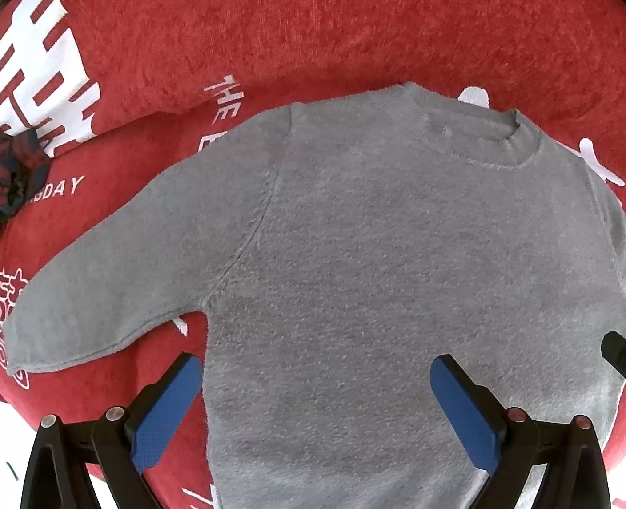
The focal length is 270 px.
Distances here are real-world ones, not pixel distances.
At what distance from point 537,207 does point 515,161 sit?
0.05 m

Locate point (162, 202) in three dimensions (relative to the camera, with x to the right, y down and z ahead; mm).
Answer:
(-130, -47, 211)

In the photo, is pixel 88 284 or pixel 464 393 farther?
pixel 88 284

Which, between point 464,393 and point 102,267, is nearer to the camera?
point 464,393

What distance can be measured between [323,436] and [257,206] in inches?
6.94

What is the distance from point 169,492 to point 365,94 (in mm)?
412

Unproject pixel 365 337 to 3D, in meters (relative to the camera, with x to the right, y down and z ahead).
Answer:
(0.036, 0.056, 0.179)

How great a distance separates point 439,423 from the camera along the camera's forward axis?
0.15 meters

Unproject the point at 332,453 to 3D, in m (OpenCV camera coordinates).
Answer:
(0.014, 0.134, 0.152)

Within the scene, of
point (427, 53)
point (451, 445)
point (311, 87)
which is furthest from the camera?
point (311, 87)

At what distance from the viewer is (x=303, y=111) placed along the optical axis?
233mm

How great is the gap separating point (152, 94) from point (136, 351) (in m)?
0.24

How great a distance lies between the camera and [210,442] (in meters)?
0.16

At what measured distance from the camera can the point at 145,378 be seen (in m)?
0.18

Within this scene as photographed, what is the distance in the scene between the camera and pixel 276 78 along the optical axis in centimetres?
21.7

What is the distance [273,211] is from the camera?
211 millimetres

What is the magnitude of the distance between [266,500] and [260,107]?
0.34m

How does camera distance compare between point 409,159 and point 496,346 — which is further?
point 409,159

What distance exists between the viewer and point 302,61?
195 mm

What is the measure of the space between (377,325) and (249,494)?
0.542 feet

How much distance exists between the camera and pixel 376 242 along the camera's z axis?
19.9 centimetres

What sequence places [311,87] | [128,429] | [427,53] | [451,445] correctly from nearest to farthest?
[128,429] < [451,445] < [427,53] < [311,87]

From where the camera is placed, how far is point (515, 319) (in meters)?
0.17
